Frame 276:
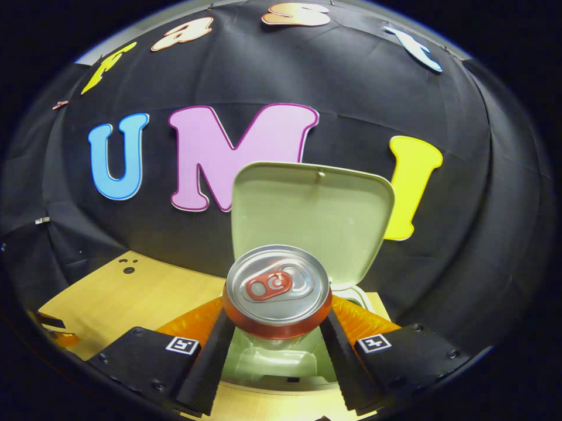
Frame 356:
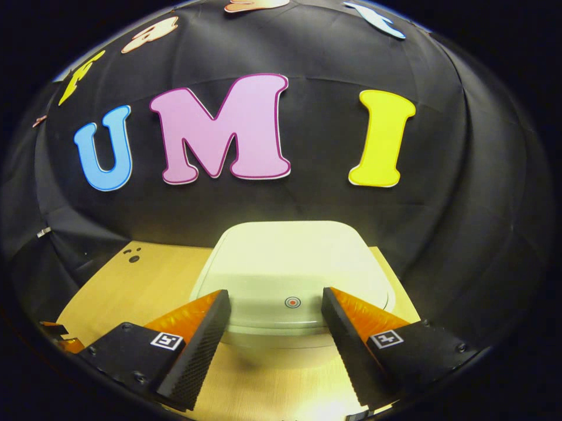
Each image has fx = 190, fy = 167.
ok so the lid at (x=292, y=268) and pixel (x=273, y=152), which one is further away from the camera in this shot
Pixel (x=273, y=152)
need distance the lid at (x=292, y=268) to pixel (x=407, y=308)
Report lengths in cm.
~43.9 cm
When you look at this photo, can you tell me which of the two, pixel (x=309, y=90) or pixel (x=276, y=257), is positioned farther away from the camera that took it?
Pixel (x=309, y=90)
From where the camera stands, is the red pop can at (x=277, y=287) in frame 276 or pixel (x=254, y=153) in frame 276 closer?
The red pop can at (x=277, y=287) in frame 276
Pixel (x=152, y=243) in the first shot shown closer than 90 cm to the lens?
Yes
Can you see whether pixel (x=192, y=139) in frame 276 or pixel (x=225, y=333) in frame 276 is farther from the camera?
Pixel (x=192, y=139) in frame 276
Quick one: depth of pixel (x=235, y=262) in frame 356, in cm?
~20.9 cm
